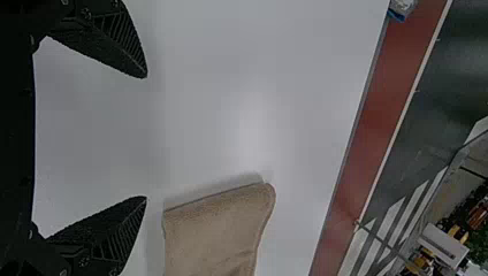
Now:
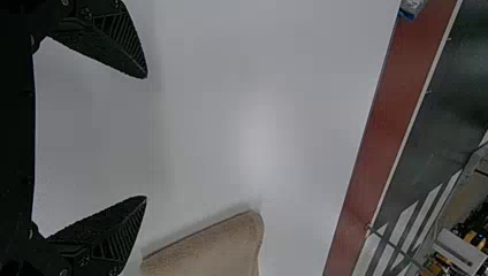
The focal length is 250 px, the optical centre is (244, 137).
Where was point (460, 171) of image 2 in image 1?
[446, 168]
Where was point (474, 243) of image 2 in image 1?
[457, 237]
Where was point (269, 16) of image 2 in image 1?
[261, 27]
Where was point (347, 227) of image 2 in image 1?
[336, 222]
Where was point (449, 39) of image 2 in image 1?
[438, 40]
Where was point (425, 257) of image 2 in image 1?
[410, 250]
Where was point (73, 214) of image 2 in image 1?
[72, 213]
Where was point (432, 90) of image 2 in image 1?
[420, 89]
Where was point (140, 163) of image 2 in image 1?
[137, 165]
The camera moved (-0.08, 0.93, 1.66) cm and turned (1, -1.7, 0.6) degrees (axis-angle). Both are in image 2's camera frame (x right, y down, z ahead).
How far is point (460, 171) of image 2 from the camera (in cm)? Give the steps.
Match in image 1: (446, 168)
Lens distortion: small
With the camera's turn undone = (446, 168) rotated by (-1, 1.7, -0.6) degrees = (459, 171)
Shift in x = 459 − 460 = -1 px, too small to triangulate
Depth by eye ≈ 493.2 cm
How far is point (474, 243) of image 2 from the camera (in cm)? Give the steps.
Match in image 1: (457, 237)
Lens distortion: small
With the camera's turn undone = (457, 237) rotated by (-1, 1.7, -0.6) degrees = (473, 242)
Shift in x = 473 − 474 = -1 px, too small to triangulate
Depth by eye ≈ 676.4 cm
